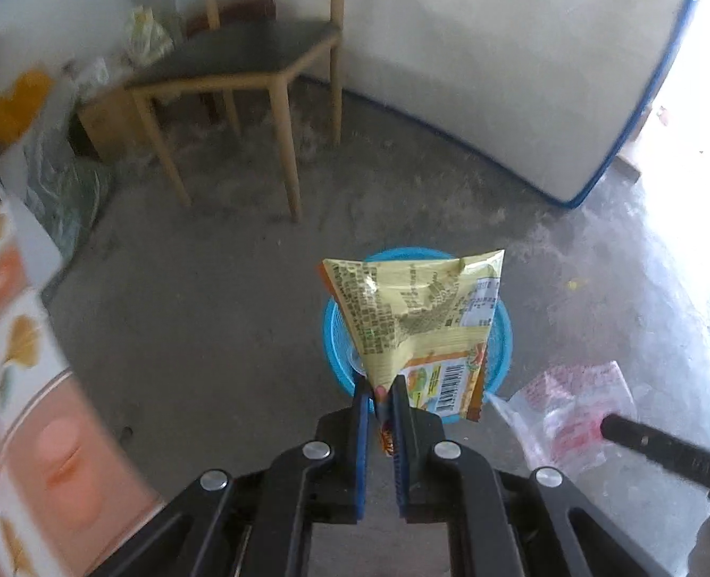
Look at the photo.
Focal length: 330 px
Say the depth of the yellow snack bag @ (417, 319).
11.5 cm
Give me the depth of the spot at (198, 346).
60.5 cm
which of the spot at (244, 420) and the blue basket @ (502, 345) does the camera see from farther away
The spot at (244, 420)
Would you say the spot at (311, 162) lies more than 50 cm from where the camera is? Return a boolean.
True
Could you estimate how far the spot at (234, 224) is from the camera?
76.1 cm
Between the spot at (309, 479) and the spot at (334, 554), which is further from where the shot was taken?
The spot at (334, 554)
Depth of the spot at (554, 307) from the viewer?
67.3 cm
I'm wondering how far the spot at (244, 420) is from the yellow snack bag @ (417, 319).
53.1 cm
